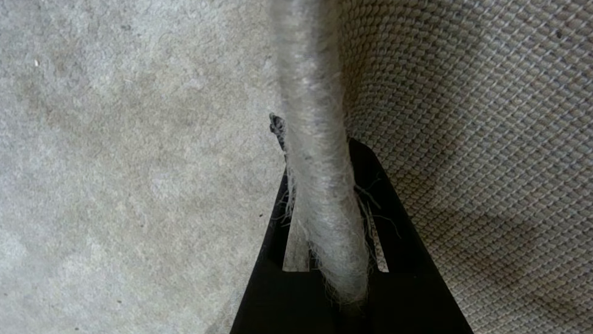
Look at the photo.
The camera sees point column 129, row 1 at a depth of 21.6 cm.
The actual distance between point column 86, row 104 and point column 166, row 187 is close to 7.5 cm.
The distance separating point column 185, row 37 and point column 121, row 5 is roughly 4.0 cm.
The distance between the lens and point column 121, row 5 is 21.8 cm.
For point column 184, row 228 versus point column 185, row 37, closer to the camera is point column 185, row 37.
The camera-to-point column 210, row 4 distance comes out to 20.4 cm.
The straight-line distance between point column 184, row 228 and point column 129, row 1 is 15.5 cm.
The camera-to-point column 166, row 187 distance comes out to 27.6 cm.
